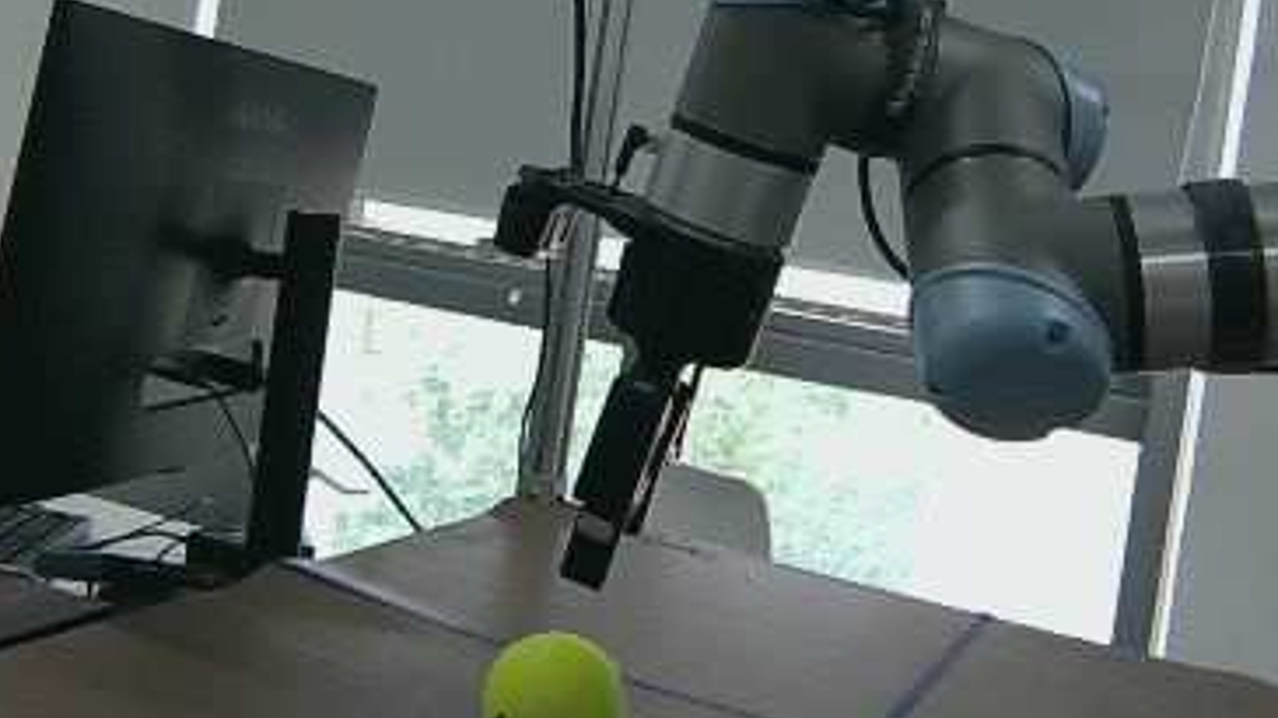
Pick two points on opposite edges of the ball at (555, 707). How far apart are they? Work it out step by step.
Actual span ≈ 6.6 cm
Endpoints: (484, 707), (624, 707)
Span in pixels = 624 - 484 = 140 px
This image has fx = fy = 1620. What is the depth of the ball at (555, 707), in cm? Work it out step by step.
Depth = focal length · actual span / span in pixels = 1620 · 6.6 / 140 = 76.4 cm
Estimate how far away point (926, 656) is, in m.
1.104
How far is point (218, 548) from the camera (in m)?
1.297
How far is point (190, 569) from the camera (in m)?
1.205
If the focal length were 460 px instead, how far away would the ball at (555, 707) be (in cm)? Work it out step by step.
Depth = focal length · actual span / span in pixels = 460 · 6.6 / 140 = 21.7 cm
